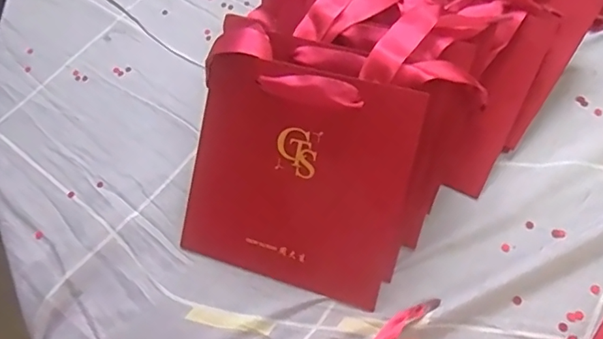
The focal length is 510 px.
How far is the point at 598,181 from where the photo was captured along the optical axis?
0.351 metres

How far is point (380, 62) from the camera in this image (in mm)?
299

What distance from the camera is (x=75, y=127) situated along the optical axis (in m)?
0.418

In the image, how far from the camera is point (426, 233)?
0.341 metres

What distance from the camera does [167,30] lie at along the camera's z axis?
0.475 m

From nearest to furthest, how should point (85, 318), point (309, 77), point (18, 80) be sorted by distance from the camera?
point (309, 77)
point (85, 318)
point (18, 80)

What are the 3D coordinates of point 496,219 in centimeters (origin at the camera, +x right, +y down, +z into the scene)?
(13.2, 3.4, 34.3)

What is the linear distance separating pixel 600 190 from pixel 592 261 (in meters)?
0.055

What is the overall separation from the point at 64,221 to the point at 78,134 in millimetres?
81

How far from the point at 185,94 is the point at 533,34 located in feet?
0.932

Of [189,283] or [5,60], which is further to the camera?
[5,60]

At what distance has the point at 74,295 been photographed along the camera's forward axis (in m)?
0.337

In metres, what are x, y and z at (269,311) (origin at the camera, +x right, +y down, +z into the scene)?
(-0.020, 0.090, 0.321)

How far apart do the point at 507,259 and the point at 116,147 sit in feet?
1.010

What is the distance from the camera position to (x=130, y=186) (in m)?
0.385

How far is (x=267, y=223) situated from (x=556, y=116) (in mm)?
236

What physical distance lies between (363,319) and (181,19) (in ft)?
1.073

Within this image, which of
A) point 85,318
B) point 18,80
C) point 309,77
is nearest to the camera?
point 309,77

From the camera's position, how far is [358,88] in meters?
0.296

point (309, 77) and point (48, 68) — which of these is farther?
point (48, 68)

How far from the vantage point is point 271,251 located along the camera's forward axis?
0.330 metres

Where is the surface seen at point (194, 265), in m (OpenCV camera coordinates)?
(-0.073, 0.066, 0.346)

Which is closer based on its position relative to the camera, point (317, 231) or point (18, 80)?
point (317, 231)
